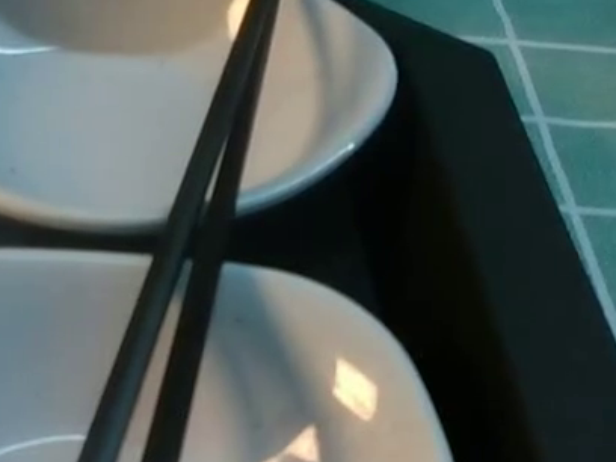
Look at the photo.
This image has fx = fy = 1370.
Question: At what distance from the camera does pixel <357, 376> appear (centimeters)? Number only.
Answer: 26.9

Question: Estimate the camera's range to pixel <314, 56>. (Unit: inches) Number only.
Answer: 13.4

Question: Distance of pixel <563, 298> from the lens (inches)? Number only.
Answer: 11.2

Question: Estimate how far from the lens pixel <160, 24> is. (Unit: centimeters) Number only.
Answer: 37.7

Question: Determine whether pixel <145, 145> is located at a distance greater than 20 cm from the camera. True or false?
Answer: true

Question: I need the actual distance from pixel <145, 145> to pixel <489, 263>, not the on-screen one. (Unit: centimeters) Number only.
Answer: 10.6

